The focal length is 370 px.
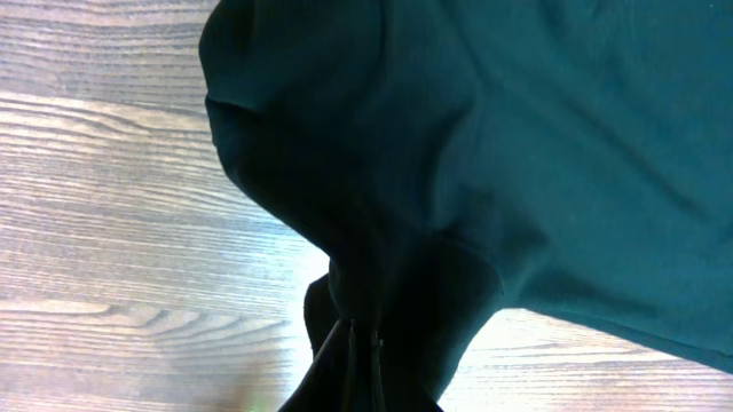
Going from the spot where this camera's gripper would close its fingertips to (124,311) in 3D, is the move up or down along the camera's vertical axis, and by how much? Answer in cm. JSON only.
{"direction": "down", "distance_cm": 5.0}

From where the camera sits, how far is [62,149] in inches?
8.95

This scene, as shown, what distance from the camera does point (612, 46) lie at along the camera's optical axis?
0.649ft

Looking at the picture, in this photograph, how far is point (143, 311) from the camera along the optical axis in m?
0.29

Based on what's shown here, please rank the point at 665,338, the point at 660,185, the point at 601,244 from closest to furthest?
the point at 660,185, the point at 601,244, the point at 665,338

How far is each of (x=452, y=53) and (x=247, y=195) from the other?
5.81 inches

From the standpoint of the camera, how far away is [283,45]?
196mm

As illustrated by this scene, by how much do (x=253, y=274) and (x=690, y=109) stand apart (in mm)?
297

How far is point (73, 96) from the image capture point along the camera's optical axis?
0.695 feet

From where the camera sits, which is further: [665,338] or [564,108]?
[665,338]

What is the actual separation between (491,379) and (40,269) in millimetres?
374

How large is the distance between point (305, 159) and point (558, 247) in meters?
0.19

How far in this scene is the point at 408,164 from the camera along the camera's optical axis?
23.4cm

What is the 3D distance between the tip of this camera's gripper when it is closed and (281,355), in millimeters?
252

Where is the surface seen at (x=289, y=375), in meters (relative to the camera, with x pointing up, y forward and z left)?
(-0.151, 0.330, 0.070)

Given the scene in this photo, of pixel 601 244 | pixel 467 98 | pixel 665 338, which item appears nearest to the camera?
pixel 467 98

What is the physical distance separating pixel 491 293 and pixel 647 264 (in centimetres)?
11.5

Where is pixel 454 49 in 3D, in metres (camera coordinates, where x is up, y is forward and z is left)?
(0.086, 0.202, -0.047)

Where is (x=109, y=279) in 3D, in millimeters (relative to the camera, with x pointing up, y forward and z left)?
(-55, 277, 194)

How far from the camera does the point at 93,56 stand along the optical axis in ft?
0.66

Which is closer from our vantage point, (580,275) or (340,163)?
(340,163)

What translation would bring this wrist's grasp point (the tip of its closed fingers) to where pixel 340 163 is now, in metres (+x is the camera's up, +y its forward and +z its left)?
(0.061, 0.136, 0.016)

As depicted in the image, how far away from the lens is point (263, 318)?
11.67 inches

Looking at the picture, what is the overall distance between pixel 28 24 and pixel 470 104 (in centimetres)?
24.2

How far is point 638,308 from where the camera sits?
11.17 inches

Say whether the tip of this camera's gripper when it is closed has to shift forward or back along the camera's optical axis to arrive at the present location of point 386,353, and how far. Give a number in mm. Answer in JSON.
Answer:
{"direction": "back", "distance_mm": 22}
